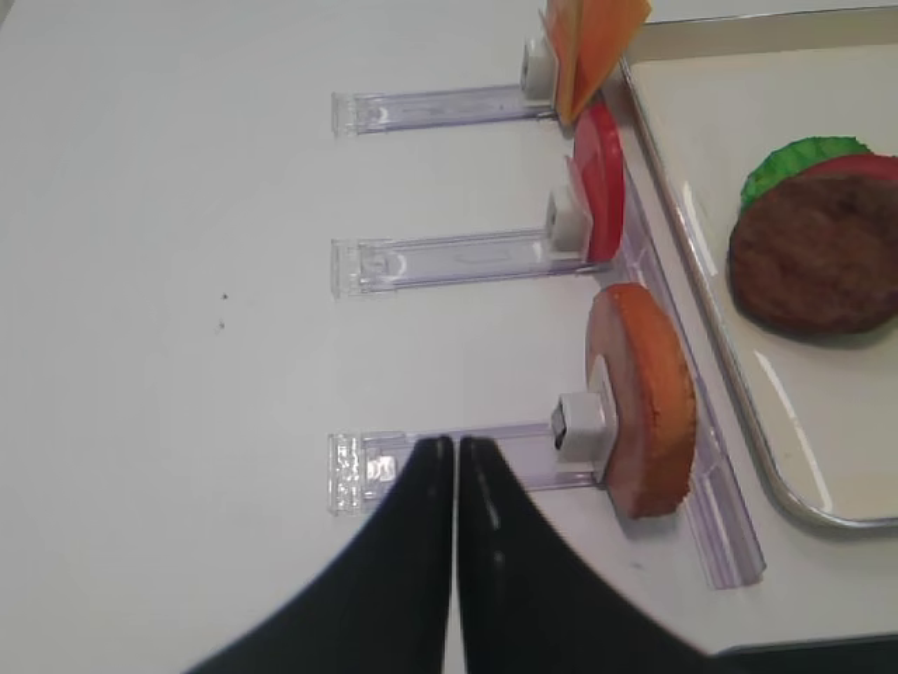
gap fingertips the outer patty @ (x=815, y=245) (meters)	0.271
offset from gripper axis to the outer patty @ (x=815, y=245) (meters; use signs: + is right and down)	(0.172, 0.022)
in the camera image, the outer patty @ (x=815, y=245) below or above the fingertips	above
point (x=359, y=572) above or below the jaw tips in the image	below
